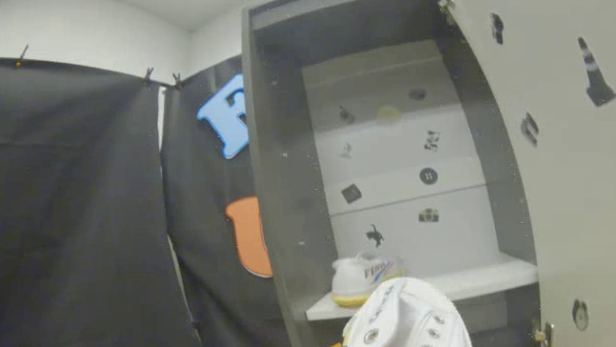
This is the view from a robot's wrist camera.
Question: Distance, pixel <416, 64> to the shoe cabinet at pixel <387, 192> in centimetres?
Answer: roughly 37.8 centimetres

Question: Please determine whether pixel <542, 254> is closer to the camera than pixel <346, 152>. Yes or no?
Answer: yes

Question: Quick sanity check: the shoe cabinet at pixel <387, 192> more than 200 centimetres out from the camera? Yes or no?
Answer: no

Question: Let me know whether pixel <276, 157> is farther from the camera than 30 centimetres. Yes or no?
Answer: yes

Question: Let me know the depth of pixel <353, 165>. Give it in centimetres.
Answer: roughly 68.2 centimetres

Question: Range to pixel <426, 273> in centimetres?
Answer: roughly 57.7 centimetres

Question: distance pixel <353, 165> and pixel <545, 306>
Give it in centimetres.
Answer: roughly 50.4 centimetres

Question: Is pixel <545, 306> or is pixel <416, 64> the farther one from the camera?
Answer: pixel <416, 64>

